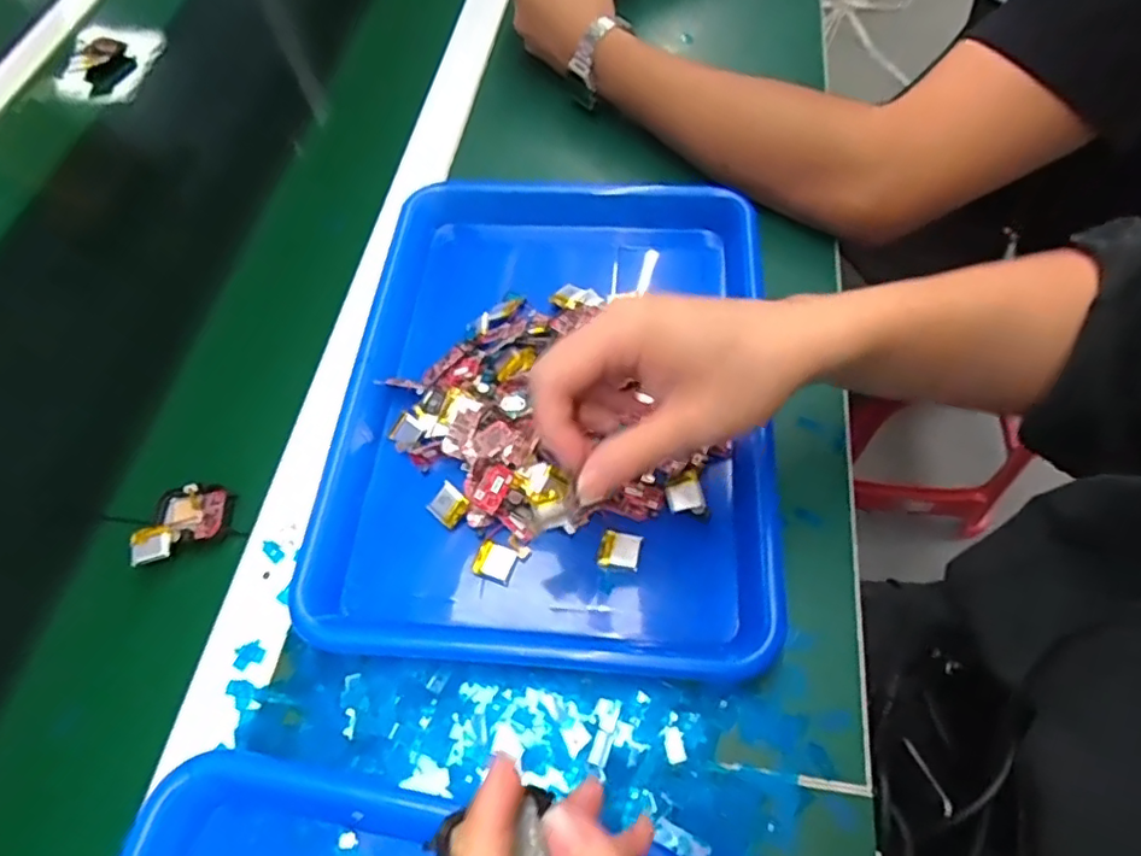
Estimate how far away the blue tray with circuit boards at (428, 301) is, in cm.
43.2
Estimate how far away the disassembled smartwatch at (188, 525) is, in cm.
39.8
